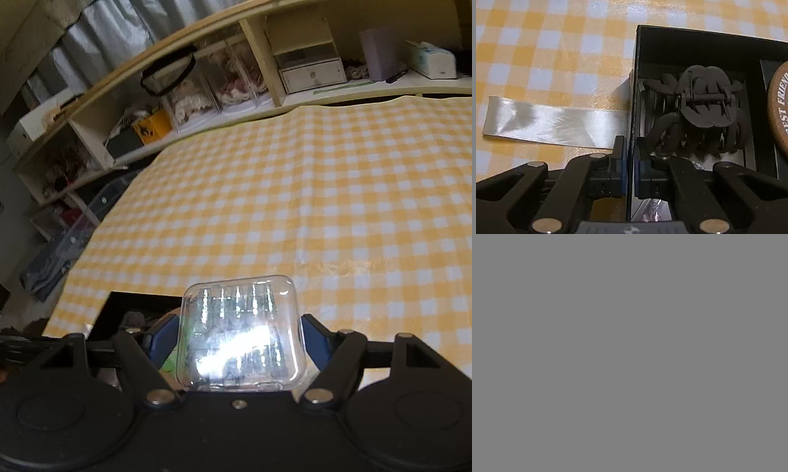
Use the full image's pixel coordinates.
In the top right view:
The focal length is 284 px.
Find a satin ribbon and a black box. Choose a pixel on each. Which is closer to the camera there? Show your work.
Satin ribbon: at (552, 122), depth ≈ 21.6 cm
Black box: at (710, 36), depth ≈ 19.1 cm
Depths: 19.1 < 21.6
Closer to the camera: black box
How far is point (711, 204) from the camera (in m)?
0.067
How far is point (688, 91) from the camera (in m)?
0.185
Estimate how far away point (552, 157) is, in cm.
20.6
